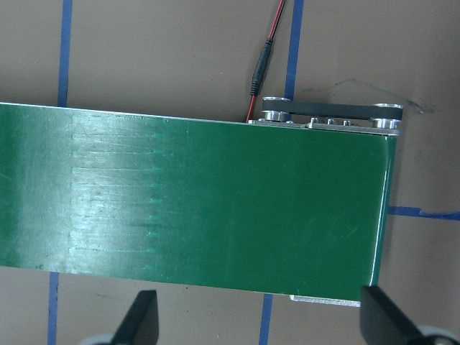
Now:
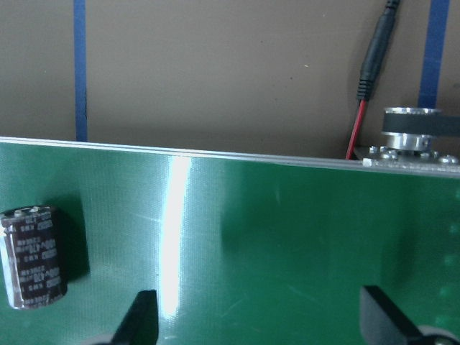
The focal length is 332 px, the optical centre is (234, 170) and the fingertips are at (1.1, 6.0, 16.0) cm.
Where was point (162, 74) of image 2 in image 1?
[126, 71]
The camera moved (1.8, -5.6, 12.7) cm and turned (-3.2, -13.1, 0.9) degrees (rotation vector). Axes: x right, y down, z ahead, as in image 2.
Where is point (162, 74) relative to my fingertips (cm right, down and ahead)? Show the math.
Match in image 1: (126, 71)
Lens distortion: small
Without the rotation = (126, 71) rotated by (3.2, 13.1, -0.9) degrees = (203, 57)
Disparity in x = 203 - 162 = 41 px
Pixels from centre = 203 - 234 = -31 px
Depth = (focal length * move right - pixels from centre * move ahead) / disparity = (332 * 1.8 - (-31) * 12.7) / 41 = (597.6 - (-393.7)) / 41 = 991.3 / 41 = 24.2 cm
Right of the camera = (x - centre x) * depth / focal length = (162 - 234) * 24.2 / 332 = -5.2 cm
Down from the camera = (y - centre y) * depth / focal length = (74 - 170) * 24.2 / 332 = -7.0 cm
Offset = (right, down, depth) - fingertips = (-5.2, -7.0, 24.2) - (1.1, 6.0, 16.0) = (-6.3, -13.0, 8.2) cm
Between the fingers? no
